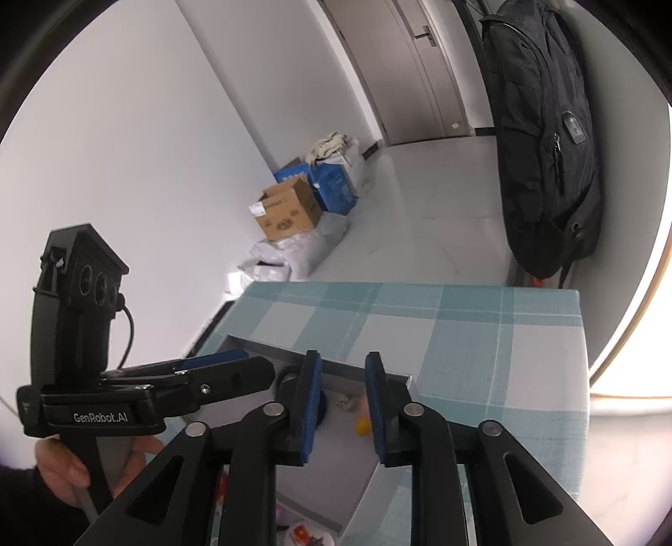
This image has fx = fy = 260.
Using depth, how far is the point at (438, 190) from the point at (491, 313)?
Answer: Approximately 4.2 feet
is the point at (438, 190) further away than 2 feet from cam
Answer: Yes
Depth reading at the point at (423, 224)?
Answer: Approximately 3.6 feet
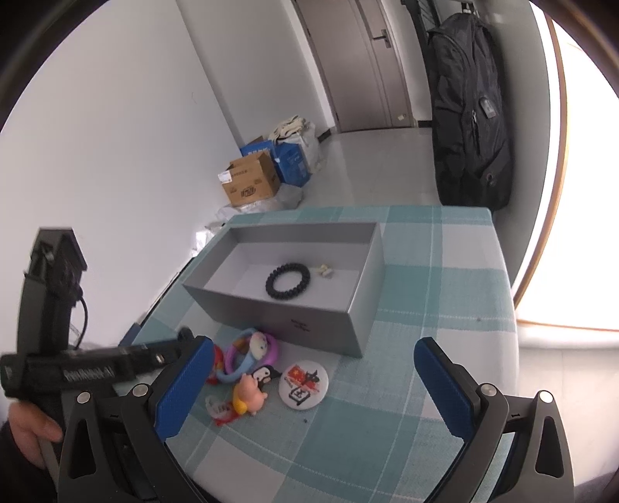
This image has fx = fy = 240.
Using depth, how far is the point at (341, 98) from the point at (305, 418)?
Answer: Approximately 8.7 feet
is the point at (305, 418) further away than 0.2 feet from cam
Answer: Yes
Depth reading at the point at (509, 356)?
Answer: Approximately 0.4 feet
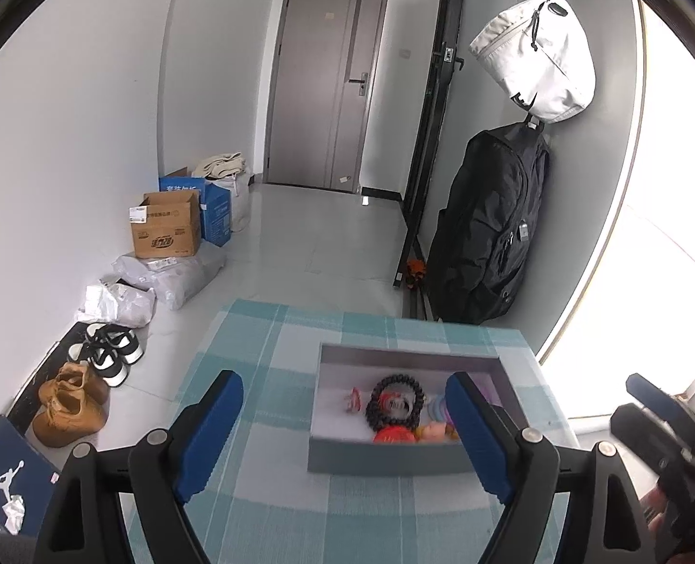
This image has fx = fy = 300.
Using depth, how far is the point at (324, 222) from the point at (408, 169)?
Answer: Approximately 3.4 feet
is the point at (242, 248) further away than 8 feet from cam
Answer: No
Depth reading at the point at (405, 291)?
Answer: Approximately 4.2 feet
